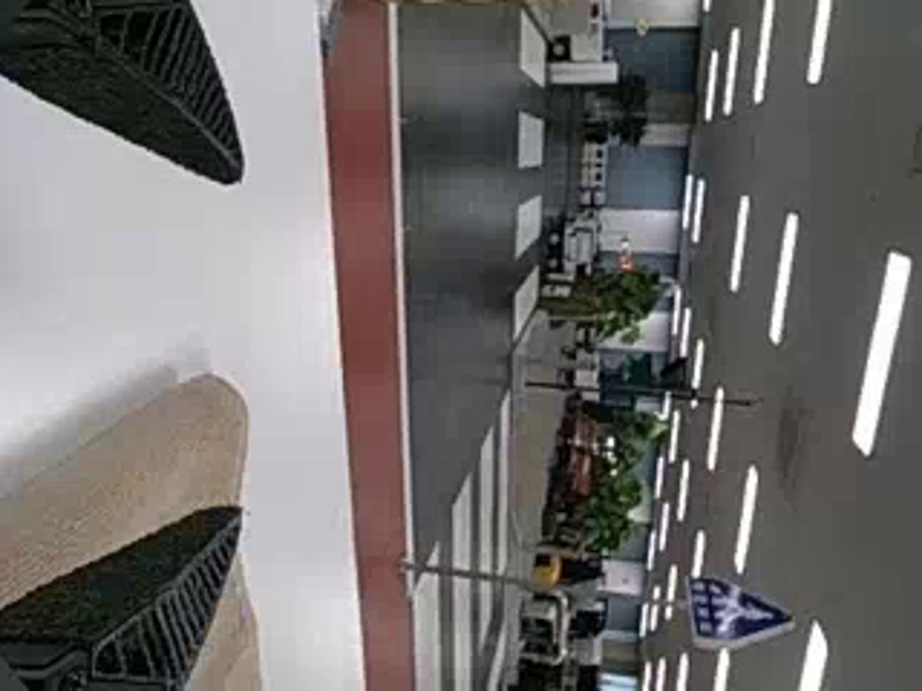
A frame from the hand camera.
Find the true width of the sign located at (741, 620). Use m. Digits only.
0.47
